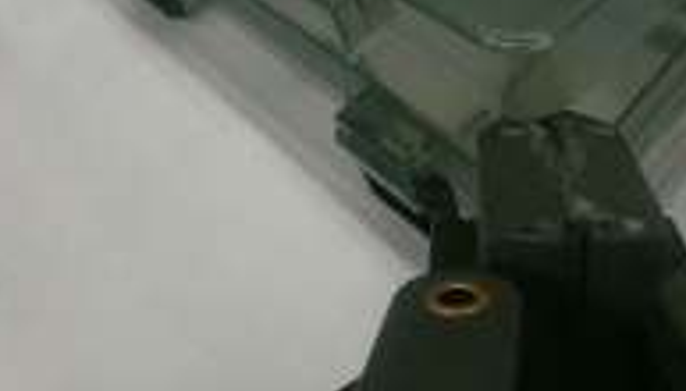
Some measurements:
Prompt: I'm trying to figure out if the surface at (172, 261) or the surface at (47, 97) is closer to the camera. Which?
1. the surface at (172, 261) 2. the surface at (47, 97)
Response: 1

Prompt: I'm trying to figure out if the surface at (456, 360) or the surface at (30, 122) is closer to the camera. Which?
1. the surface at (456, 360) 2. the surface at (30, 122)
Response: 1

Prompt: I'm trying to figure out if the surface at (51, 111) or the surface at (566, 179) is closer to the camera. Which?
1. the surface at (51, 111) 2. the surface at (566, 179)
Response: 2

Prompt: Does the gap between the lens and the surface at (659, 183) exceed 7 centimeters?
1. Yes 2. No
Response: 1

Prompt: Find the real distance, not the image one, between the surface at (456, 360) and the surface at (47, 97).
1. 20.1 centimeters 2. 11.7 centimeters
Response: 1

Prompt: How far is it from the surface at (51, 111) over to the surface at (566, 179)?
1. 50.7 centimeters 2. 30.7 centimeters 3. 18.6 centimeters
Response: 3

